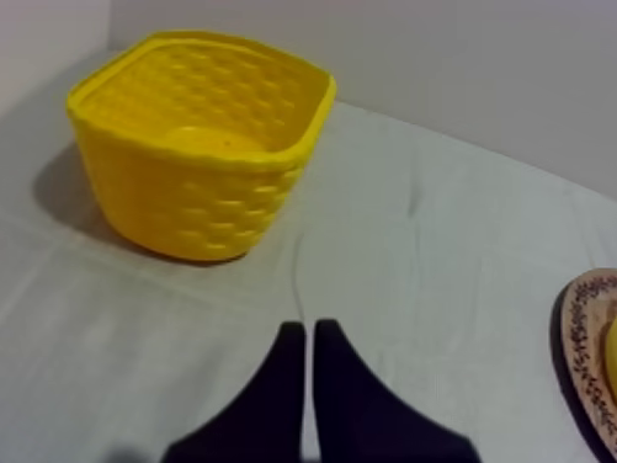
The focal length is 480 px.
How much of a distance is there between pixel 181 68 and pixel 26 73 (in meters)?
0.224

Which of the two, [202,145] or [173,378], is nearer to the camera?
[173,378]

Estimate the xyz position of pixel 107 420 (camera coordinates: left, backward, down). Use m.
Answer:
(0.124, -0.259, 0.117)

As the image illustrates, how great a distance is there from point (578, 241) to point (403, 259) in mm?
285

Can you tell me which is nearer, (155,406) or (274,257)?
(155,406)

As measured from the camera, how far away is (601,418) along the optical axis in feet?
1.074

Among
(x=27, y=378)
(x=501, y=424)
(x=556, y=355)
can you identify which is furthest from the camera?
(x=556, y=355)

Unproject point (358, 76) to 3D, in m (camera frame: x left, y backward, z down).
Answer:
(-0.072, -0.648, -0.219)

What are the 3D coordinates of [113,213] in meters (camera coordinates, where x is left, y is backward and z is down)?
(0.152, -0.350, -0.014)

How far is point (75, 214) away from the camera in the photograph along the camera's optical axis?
0.388m

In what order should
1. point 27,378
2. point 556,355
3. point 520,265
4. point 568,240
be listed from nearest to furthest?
point 27,378
point 556,355
point 520,265
point 568,240

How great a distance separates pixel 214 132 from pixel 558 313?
41.8cm

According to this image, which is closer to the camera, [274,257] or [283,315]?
[283,315]

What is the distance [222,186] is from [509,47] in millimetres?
488

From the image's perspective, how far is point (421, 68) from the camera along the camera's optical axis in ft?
2.050

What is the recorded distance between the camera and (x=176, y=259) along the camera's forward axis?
38.0 cm

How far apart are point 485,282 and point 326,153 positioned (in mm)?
236

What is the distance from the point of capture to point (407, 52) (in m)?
0.617

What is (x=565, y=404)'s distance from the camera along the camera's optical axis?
0.349 m

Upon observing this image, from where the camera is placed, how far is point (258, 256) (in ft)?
1.333

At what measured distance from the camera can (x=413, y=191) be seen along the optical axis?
1.778 ft

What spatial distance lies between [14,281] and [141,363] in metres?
0.127

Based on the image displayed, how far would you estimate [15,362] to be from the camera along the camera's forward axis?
268 mm
